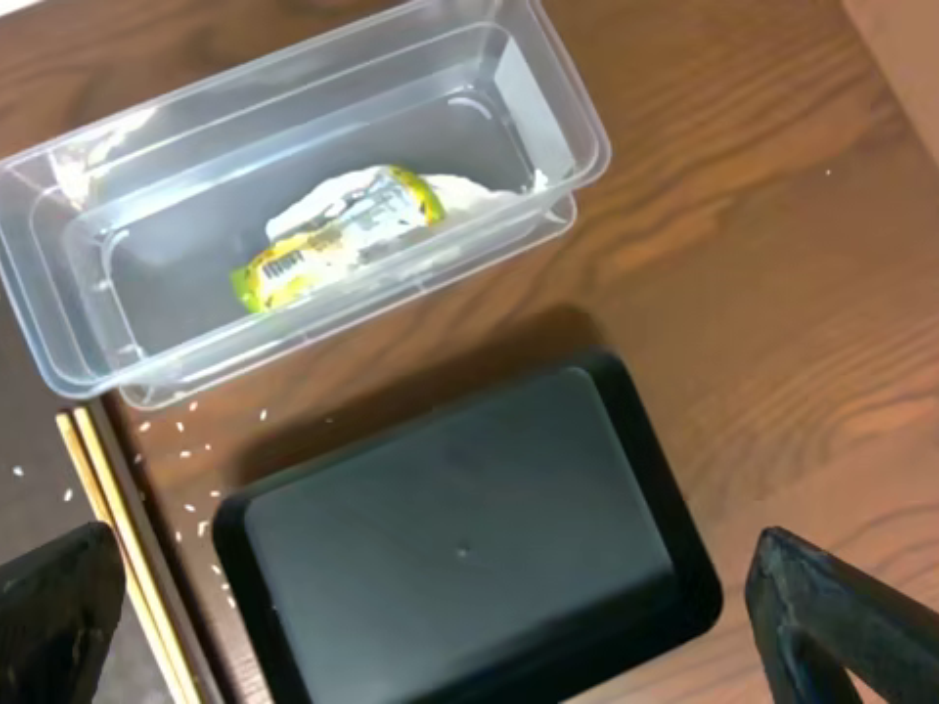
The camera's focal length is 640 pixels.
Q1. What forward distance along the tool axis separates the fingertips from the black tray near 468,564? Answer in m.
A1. about 0.241 metres

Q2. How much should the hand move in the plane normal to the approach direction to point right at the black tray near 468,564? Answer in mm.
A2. right 25 millimetres, down 224 millimetres

